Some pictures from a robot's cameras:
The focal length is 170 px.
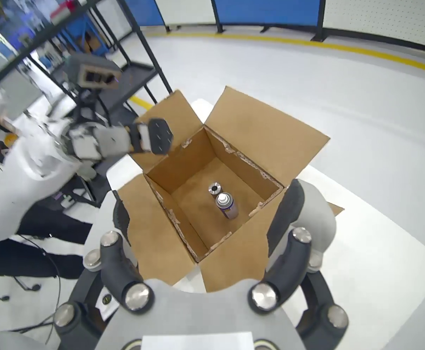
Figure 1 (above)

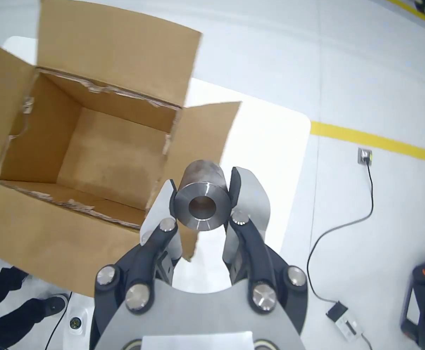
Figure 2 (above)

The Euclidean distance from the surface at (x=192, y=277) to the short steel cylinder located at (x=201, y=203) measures 41 centimeters.
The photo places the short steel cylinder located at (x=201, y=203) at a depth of 11 centimeters.
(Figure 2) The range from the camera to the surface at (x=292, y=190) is 47 centimeters.
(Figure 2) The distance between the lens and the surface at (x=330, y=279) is 101 centimeters.
